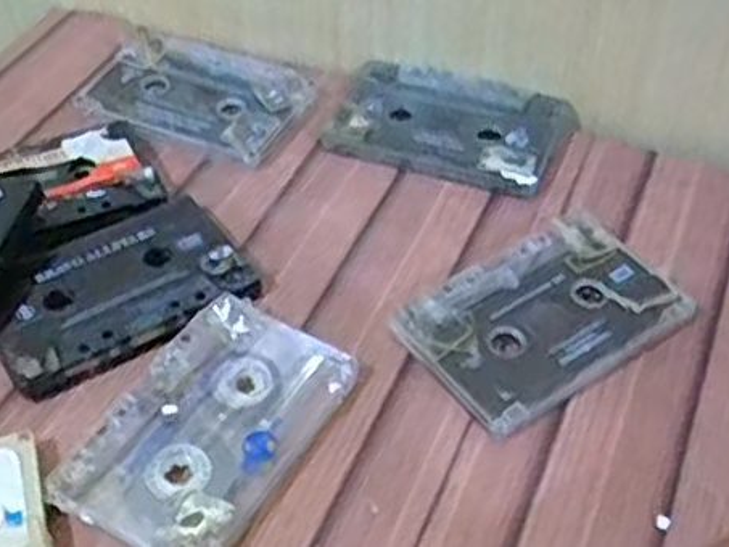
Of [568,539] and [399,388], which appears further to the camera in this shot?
[399,388]

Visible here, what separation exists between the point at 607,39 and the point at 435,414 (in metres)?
0.19

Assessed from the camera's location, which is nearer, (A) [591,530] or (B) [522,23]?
(A) [591,530]

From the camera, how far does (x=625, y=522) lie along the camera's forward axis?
337mm

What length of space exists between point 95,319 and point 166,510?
0.09m

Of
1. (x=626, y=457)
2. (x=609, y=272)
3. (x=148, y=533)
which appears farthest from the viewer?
(x=609, y=272)

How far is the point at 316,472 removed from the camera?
0.35 meters

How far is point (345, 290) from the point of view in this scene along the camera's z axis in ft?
1.36

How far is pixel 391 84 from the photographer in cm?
49.3

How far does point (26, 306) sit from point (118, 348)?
4.3cm

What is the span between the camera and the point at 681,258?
16.80 inches

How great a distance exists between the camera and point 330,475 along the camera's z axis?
1.142 ft

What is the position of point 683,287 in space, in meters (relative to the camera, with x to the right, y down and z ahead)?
(0.127, 0.005, 0.415)

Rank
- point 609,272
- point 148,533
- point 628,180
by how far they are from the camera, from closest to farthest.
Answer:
point 148,533, point 609,272, point 628,180

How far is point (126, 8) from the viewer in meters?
0.54

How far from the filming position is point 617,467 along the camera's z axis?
352 mm

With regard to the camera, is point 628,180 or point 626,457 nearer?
point 626,457

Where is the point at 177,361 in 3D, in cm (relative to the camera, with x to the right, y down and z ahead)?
(-6.8, 3.2, 37.1)

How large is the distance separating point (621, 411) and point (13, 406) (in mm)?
217

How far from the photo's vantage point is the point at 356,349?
38.9 cm

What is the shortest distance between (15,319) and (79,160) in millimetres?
96

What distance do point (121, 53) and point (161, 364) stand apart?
200 millimetres

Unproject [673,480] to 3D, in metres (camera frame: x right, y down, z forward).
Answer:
(0.103, 0.069, 0.349)
